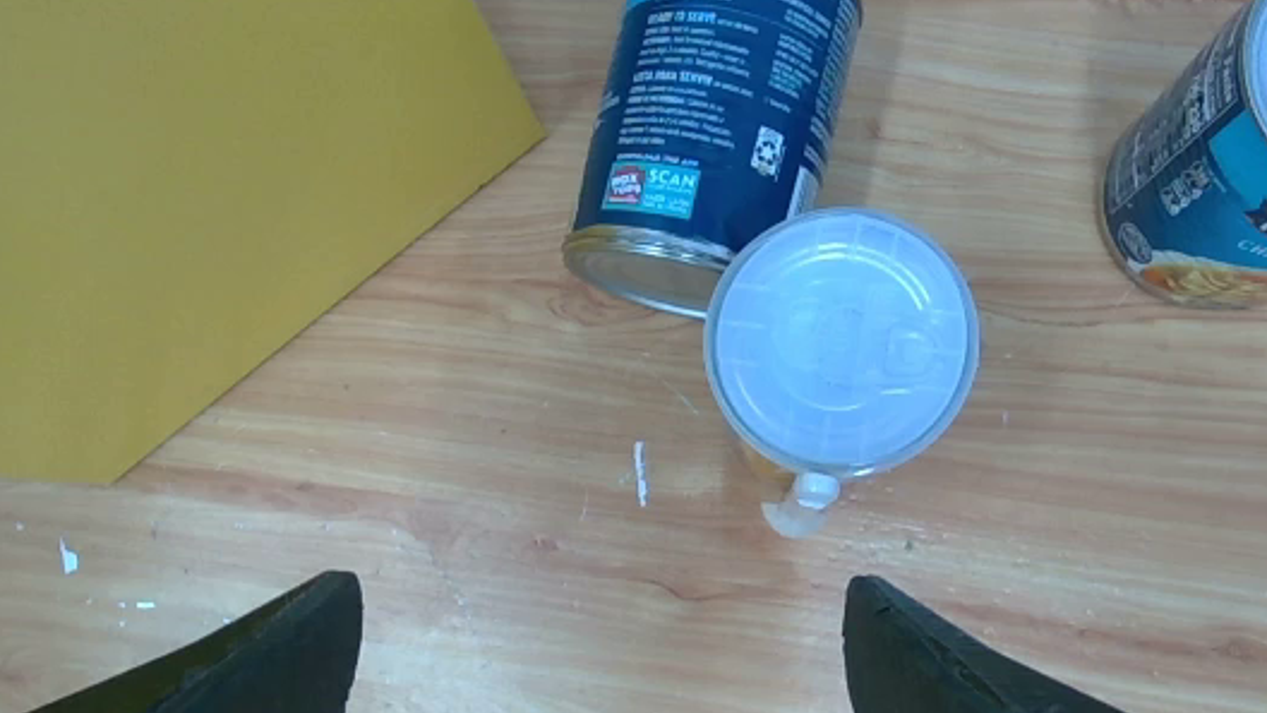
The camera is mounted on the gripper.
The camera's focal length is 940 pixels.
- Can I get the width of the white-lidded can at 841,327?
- 6.6 cm
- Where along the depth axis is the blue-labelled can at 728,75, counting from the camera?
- 29.5 cm
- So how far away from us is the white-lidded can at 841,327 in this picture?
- 22.7 cm
